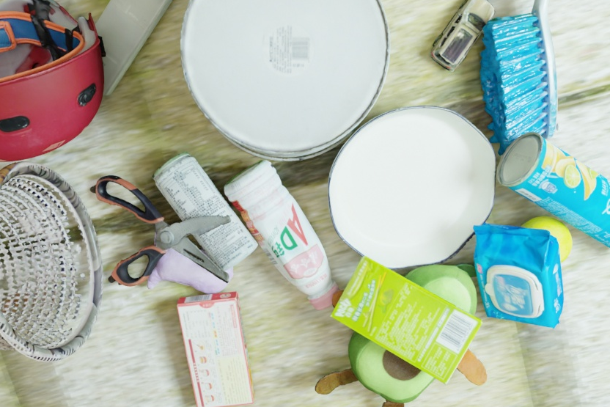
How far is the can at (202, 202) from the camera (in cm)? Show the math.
Opposite edges: (167, 161), (241, 261)
Real size ≈ 15.1 cm
Apparent size = sqrt((241 - 167)^2 + (261 - 161)^2) = 124 px
Focal length ≈ 670 px
Depth = focal length * real size / apparent size = 670 * 15.1 / 124 = 81.6 cm
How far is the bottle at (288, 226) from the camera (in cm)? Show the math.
Opposite edges: (242, 172), (330, 305)
Real size ≈ 19.8 cm
Apparent size = sqrt((330 - 242)^2 + (305 - 172)^2) = 159 px
Depth = focal length * real size / apparent size = 670 * 19.8 / 159 = 83.4 cm
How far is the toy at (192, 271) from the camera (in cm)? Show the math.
Opposite edges: (160, 258), (220, 292)
Real size ≈ 8.7 cm
Apparent size = sqrt((220 - 160)^2 + (292 - 258)^2) = 69 px
Depth = focal length * real size / apparent size = 670 * 8.7 / 69 = 84.5 cm
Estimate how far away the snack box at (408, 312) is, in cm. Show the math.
Opposite edges: (336, 295), (486, 380)
Real size ≈ 20.2 cm
Apparent size = sqrt((486 - 336)^2 + (380 - 295)^2) = 172 px
Depth = focal length * real size / apparent size = 670 * 20.2 / 172 = 78.7 cm
